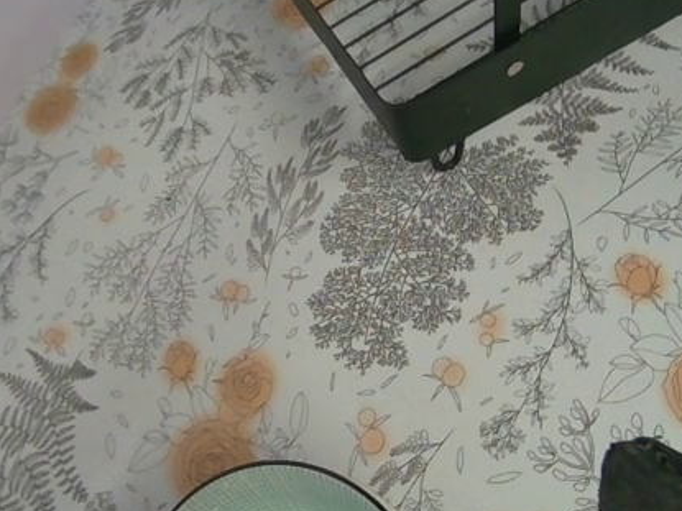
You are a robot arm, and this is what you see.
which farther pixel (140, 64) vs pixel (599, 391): pixel (140, 64)
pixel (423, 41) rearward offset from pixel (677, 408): 10 centimetres
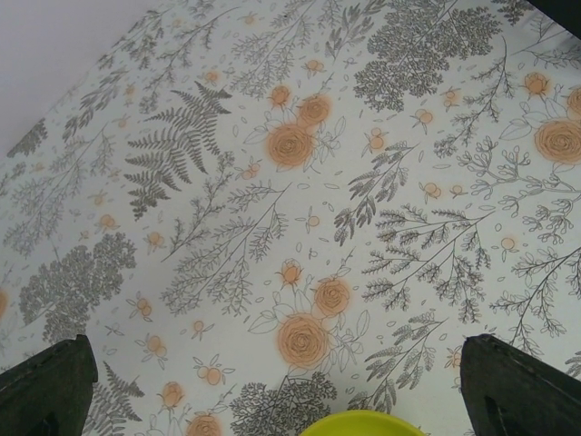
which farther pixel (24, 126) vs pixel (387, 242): pixel (24, 126)
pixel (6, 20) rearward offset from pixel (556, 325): 7 centimetres
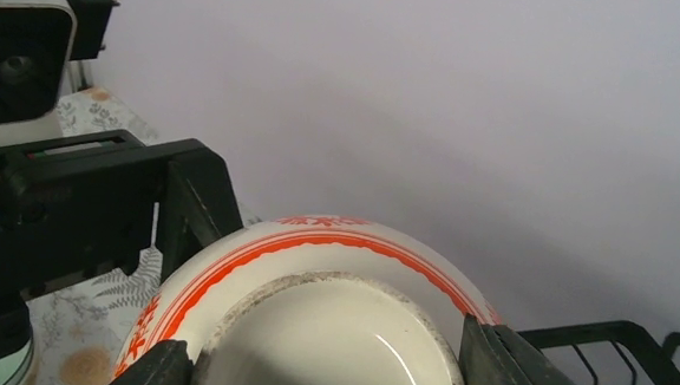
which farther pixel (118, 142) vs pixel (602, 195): pixel (602, 195)
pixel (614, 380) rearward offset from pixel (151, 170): 21 centimetres
